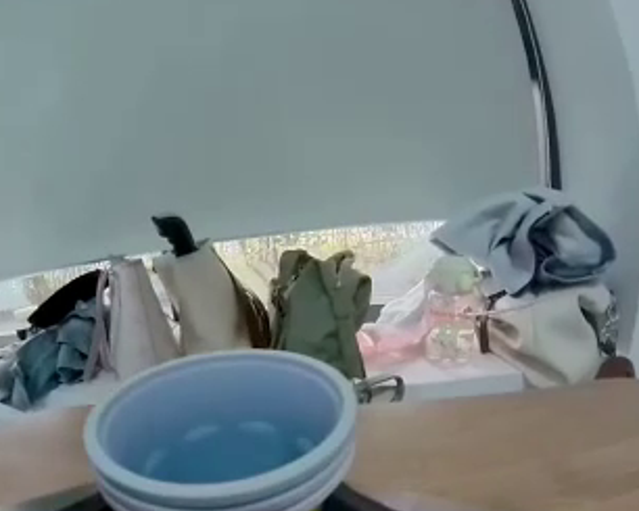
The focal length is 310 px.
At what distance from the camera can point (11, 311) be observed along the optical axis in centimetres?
76.8

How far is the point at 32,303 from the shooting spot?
0.73 metres

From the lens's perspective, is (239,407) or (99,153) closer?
(239,407)

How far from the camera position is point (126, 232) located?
656mm

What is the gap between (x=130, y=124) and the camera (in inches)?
25.00

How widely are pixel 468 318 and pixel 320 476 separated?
56.1cm

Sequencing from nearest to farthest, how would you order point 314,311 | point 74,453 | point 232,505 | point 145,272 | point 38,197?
1. point 232,505
2. point 74,453
3. point 145,272
4. point 314,311
5. point 38,197

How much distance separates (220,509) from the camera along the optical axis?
45 millimetres

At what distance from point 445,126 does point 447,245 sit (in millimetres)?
277

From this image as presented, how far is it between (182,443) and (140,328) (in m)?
0.41

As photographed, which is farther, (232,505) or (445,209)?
(445,209)

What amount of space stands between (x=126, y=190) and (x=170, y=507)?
764 millimetres

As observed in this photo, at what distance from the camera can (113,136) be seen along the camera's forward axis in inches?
24.91

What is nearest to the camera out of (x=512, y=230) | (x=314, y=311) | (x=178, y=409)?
(x=178, y=409)

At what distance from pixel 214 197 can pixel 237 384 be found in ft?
2.12

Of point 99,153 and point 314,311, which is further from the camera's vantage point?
point 99,153

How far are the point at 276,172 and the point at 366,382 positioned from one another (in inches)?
18.30

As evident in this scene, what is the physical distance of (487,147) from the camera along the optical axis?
2.387 ft

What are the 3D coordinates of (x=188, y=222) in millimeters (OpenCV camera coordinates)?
(-288, -84, 672)

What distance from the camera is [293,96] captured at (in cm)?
67.2

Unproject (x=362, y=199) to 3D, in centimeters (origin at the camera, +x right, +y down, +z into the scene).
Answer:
(9.3, -12.2, 71.1)

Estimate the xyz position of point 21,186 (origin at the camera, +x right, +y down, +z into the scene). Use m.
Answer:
(-0.762, -0.235, 0.606)

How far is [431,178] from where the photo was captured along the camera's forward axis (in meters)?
0.72
